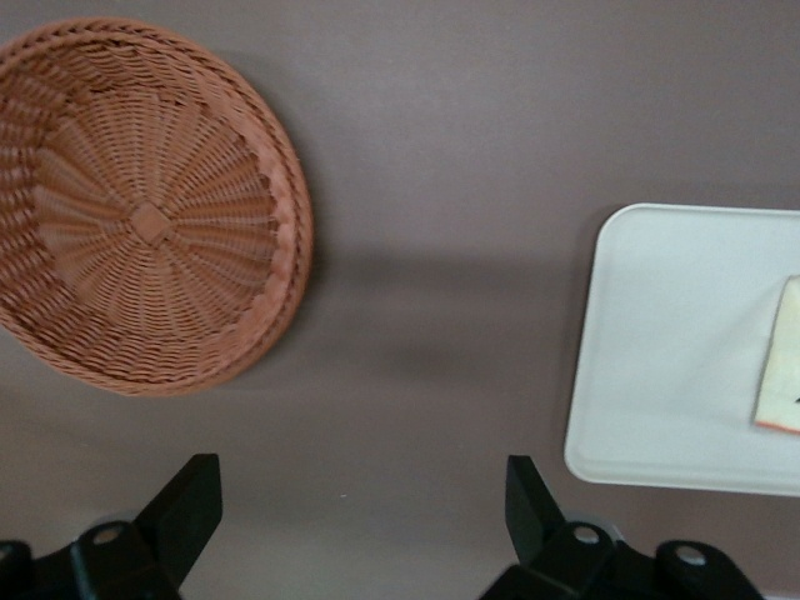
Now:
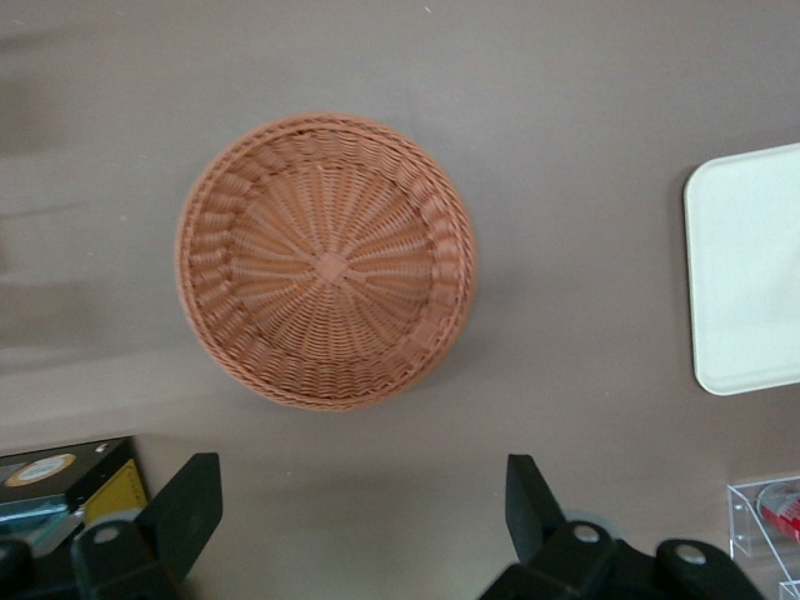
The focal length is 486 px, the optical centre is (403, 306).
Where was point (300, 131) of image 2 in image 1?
[116, 42]
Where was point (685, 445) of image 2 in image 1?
hidden
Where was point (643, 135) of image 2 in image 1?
[563, 152]
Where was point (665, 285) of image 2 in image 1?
[553, 340]
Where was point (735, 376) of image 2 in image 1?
[611, 463]
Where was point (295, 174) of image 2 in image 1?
[124, 98]
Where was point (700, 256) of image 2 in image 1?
[601, 316]
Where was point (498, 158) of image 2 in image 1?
[379, 137]
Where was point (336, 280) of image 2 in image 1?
[155, 240]
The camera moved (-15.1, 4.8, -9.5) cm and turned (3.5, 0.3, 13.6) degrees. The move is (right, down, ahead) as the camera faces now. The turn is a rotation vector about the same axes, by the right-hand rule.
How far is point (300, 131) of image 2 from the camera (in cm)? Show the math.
Same point in image 1: (116, 42)
Lens distortion: small
Corrected for the turn = (116, 42) rotated by (-3.5, -0.3, -13.6) degrees = (71, 151)
Parallax in x = 71 - 300 = -229 px
Pixels from centre = 71 - 403 = -332 px
Depth = (focal length * move right - pixels from centre * move ahead) / parallax = (486 * (-15.1) - (-332) * (-9.5)) / (-229) = (-7338.6 - 3154) / (-229) = -10492.6 / (-229) = 45.8 cm
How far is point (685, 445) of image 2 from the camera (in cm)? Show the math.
Same point in image 1: hidden, so can't triangulate
Depth ~ 57.9 cm
